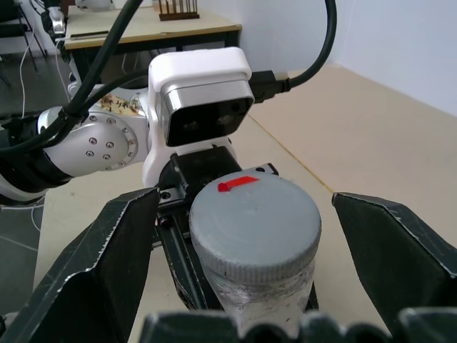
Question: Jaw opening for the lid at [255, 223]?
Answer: about 0.046 m

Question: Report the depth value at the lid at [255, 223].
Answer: about 0.098 m

